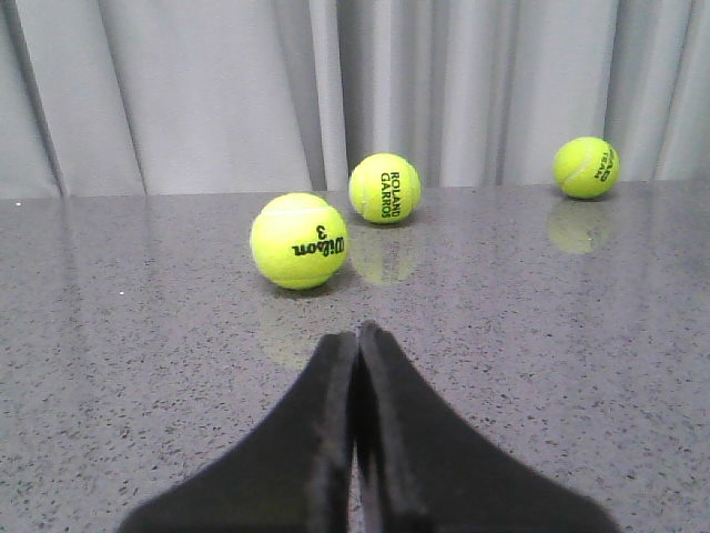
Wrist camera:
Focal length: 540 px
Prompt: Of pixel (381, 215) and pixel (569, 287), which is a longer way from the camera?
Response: Between pixel (381, 215) and pixel (569, 287), the object deeper in the scene is pixel (381, 215).

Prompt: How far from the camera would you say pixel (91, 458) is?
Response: Seen from the camera, pixel (91, 458) lies at a depth of 9.3 inches.

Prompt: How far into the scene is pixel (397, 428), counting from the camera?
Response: The estimated depth of pixel (397, 428) from the camera is 3.1 inches.

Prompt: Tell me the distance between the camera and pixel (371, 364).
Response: The distance from the camera to pixel (371, 364) comes out to 4.0 inches.

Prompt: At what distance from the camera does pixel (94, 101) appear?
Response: The camera sees pixel (94, 101) at a depth of 23.9 inches.

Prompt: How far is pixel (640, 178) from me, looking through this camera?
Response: Looking through the camera, pixel (640, 178) is about 26.5 inches away.

